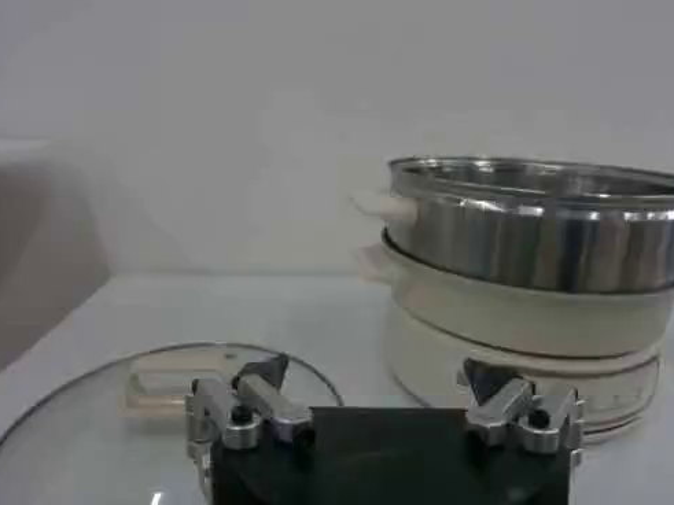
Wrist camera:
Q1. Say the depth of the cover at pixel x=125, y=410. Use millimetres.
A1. 388

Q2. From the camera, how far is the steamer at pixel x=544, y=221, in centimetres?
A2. 31.0

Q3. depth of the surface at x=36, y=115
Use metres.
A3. 0.696

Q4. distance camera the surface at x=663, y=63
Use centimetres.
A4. 68.0

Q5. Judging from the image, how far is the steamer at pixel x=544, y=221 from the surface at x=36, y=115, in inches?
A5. 28.9

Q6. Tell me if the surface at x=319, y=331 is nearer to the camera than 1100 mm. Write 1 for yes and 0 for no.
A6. 1

